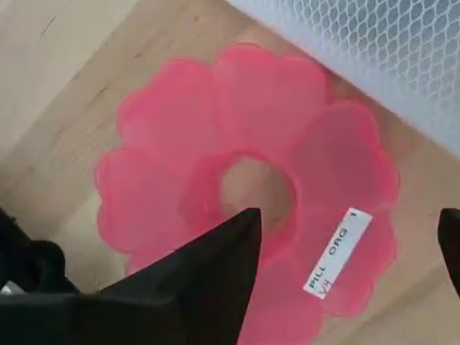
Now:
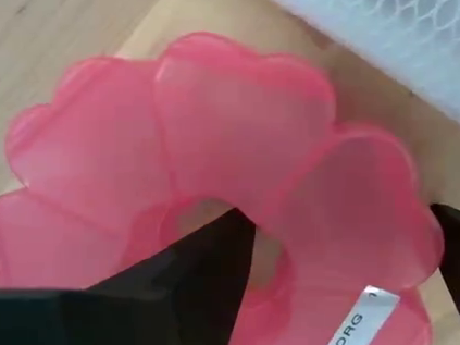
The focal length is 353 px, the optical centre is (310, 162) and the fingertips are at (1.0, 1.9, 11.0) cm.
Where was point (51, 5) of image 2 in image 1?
[158, 54]
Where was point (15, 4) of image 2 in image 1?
[133, 53]
